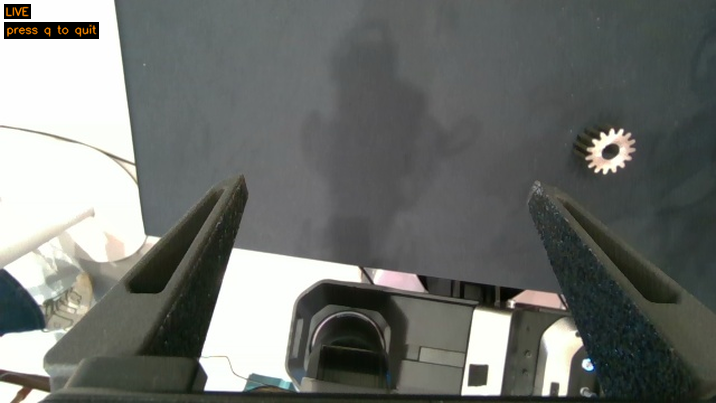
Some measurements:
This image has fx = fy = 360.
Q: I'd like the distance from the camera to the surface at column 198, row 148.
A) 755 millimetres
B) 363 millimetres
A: B
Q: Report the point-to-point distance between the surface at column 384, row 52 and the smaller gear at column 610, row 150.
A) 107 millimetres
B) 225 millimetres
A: B
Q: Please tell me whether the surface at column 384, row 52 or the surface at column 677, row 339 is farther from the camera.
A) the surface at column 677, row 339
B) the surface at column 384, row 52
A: B
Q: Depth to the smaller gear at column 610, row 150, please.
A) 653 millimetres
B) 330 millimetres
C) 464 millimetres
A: B
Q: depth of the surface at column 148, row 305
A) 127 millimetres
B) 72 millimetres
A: B
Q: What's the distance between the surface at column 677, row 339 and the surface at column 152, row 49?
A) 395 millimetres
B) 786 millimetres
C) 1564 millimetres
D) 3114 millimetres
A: A
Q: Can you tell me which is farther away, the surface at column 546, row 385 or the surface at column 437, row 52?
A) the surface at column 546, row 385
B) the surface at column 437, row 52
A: A
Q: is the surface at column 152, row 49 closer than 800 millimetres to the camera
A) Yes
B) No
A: A
